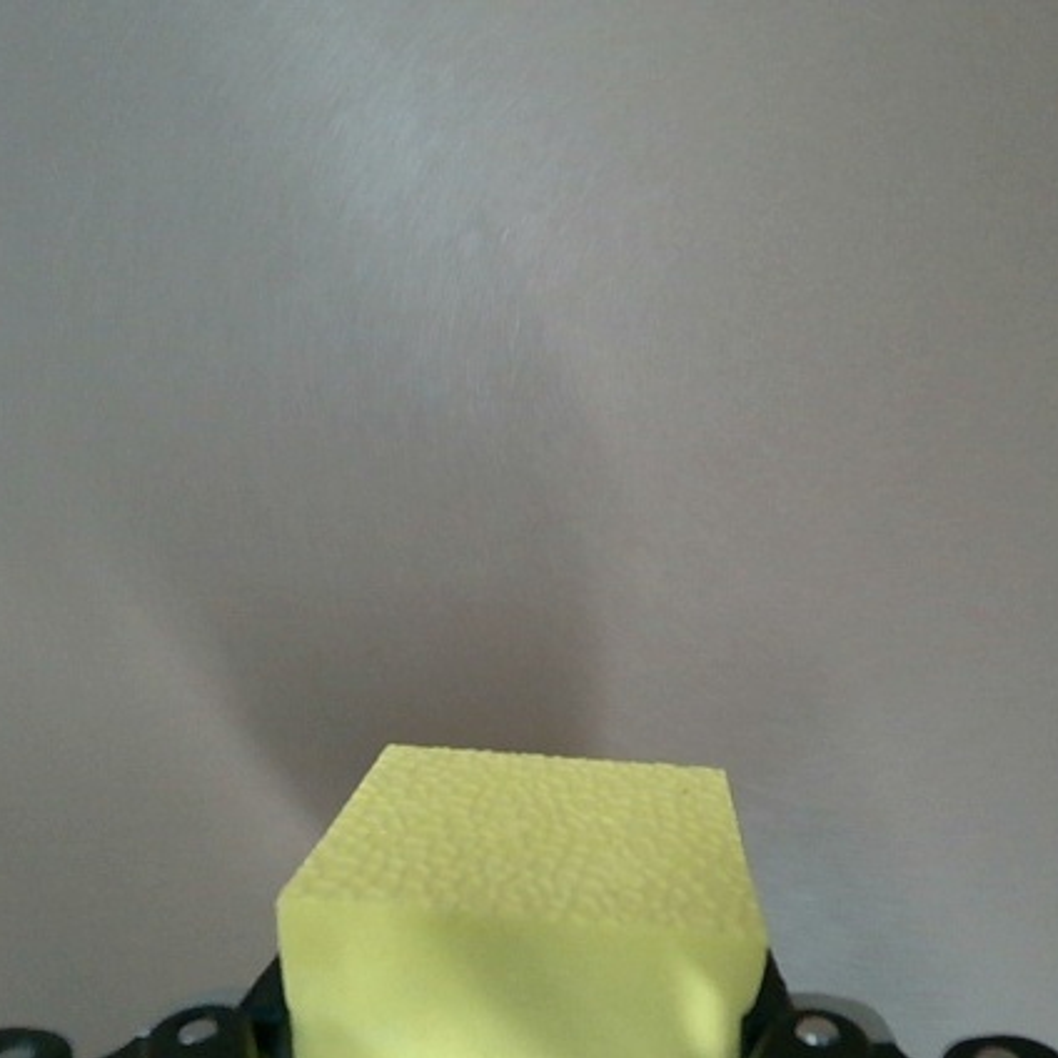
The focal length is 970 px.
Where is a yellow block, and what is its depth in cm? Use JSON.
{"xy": [522, 936], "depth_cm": 11.5}
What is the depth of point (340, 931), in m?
0.116
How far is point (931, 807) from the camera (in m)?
0.237
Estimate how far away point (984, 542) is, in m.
0.229
